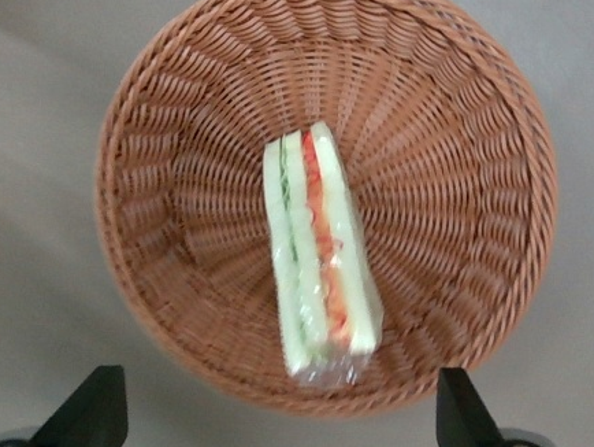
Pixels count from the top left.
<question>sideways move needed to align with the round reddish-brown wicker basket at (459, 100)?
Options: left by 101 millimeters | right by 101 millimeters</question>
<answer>right by 101 millimeters</answer>
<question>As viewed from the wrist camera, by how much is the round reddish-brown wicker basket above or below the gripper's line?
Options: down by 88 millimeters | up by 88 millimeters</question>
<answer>up by 88 millimeters</answer>
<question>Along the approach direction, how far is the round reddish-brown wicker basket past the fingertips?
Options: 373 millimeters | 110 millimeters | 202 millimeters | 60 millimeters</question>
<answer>202 millimeters</answer>
